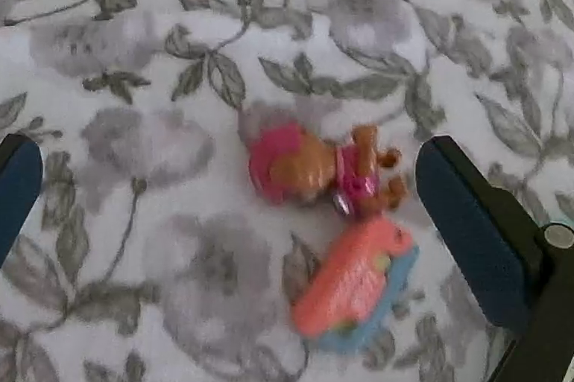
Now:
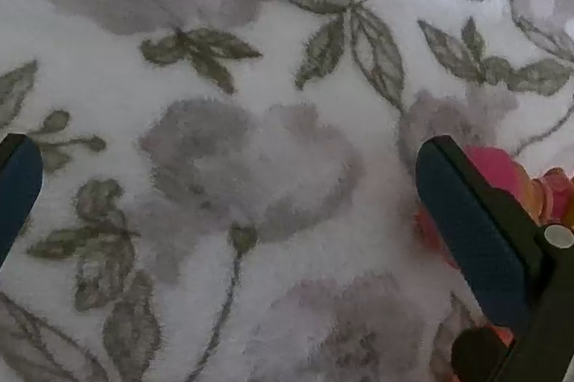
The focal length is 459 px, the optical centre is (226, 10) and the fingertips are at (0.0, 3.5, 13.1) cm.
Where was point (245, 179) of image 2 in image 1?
[140, 152]
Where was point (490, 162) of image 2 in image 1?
[294, 140]
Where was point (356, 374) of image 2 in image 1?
[221, 286]
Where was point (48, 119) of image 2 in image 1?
[32, 122]
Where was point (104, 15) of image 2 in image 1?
[62, 66]
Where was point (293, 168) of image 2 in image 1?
[169, 146]
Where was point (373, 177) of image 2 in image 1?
[222, 152]
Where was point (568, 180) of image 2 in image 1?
[354, 148]
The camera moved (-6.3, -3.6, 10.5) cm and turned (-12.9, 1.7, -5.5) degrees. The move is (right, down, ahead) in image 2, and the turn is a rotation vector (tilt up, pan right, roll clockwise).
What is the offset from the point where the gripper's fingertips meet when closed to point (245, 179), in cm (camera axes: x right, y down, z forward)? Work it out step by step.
In image 1: (140, 152)
Lens distortion: small
Without the rotation = (140, 152) rotated by (12.9, -1.7, 5.5) degrees = (122, 36)
Parallax in y = 36 − 179 = -143 px
Pixels from centre = 36 − 10 = 26 px
Depth = (focal length × move down − pixels from centre × move ahead) ÷ parallax = (459 × (-3.6) − 26 × 10.5) ÷ (-143) = (-1652.4 − 273) ÷ (-143) = -1925.4 ÷ (-143) = 13.5 cm
Right of the camera ≈ 0.6 cm
Down from the camera ≈ 5.2 cm
From the fingertips = (right, down, depth) − fingertips = (0.6, 5.2, 13.5) − (0.0, 3.5, 13.1) = (0.6, 1.7, 0.4) cm
Would the fingertips close on that exact spot? maybe
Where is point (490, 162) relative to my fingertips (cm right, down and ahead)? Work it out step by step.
In image 1: (294, 140)
Lens distortion: too large to triangulate
Depth by eye ≈ 11.6 cm
Right of the camera ≈ 7.9 cm
Down from the camera ≈ 4.6 cm
From the fingertips = (right, down, depth) − fingertips = (7.9, 4.6, 11.6) − (0.0, 3.5, 13.1) = (7.9, 1.1, -1.5) cm
Would the fingertips close on that exact spot? no
